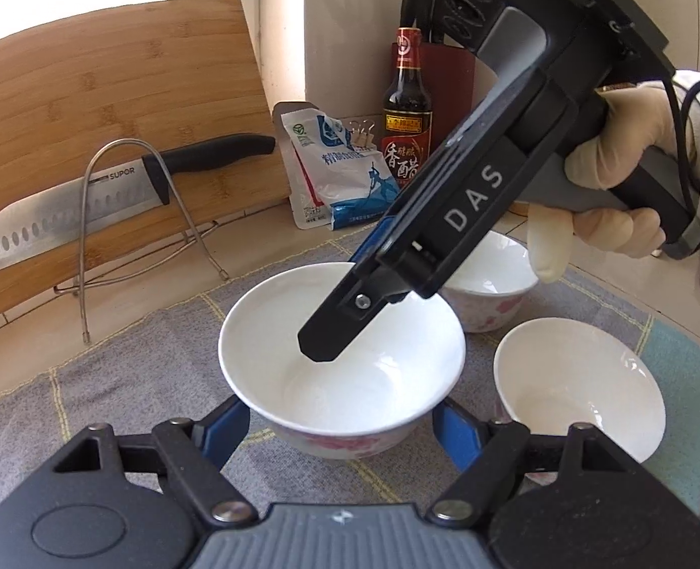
The camera is separated from the spot at (x=494, y=119) by 9 centimeters.
The spot at (x=291, y=128) appears at a camera distance of 41 centimeters.
The spot at (x=543, y=187) appears at a camera distance of 13 centimeters.
Of the two, the spot at (x=200, y=146) and the spot at (x=446, y=198), the one nearest the camera is the spot at (x=446, y=198).
From the viewpoint of this photo, the spot at (x=596, y=495) is 5 centimeters away.
Measured point to point, the spot at (x=200, y=146) and the spot at (x=543, y=187) are 28 centimeters apart.
The spot at (x=545, y=69) lies at roughly 10 centimeters from the camera.
